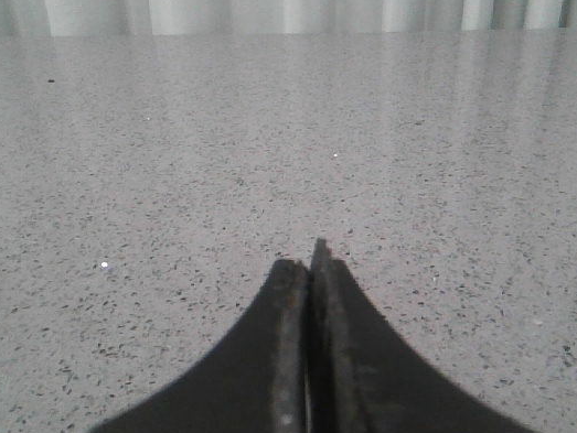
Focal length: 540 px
(1) Relative to the camera, is point (273, 132) farther off than point (24, 235)? Answer yes or no.
Solution: Yes
(2) Calculate the distance from point (515, 89) to point (40, 233). Use inches. No need to be exact.
Solution: 16 in
(3) Tell me: point (64, 358) or point (515, 89), which is nearer the camera?
Solution: Point (64, 358)
(4) Is the camera closer to point (190, 394) than to point (40, 233)? Answer yes or no.
Solution: Yes
(5) How far back from the lens is point (155, 199), in inches? No need to be exact.
Solution: 12 in
